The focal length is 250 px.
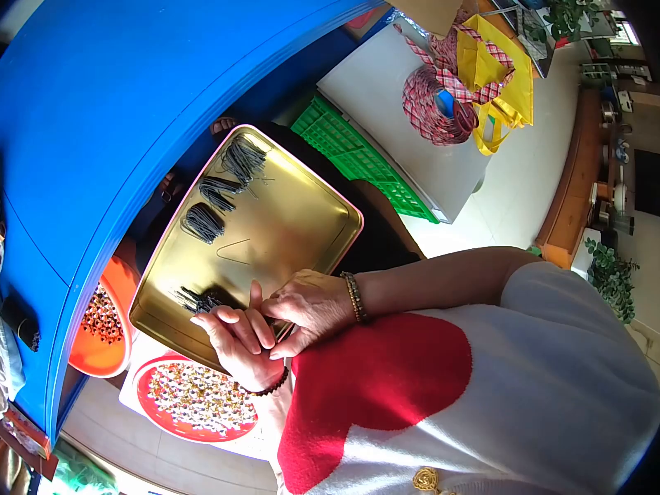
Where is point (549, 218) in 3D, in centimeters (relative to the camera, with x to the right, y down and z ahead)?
(177.2, -23.4, 144.7)

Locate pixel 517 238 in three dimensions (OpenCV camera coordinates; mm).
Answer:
(1232, -62, 1323)

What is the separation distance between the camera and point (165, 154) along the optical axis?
0.22 meters

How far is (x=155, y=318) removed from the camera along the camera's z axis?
300 millimetres

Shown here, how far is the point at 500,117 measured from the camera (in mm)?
553

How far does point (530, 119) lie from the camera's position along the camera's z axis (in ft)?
1.54

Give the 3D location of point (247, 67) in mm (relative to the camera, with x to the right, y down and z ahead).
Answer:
(-88, -201, 218)

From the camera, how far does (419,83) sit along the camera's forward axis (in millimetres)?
438

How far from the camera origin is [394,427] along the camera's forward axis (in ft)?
0.44

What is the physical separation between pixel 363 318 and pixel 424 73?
0.52 meters

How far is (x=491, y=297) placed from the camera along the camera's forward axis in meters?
0.22

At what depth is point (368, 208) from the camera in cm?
46.3

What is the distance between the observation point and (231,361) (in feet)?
0.74
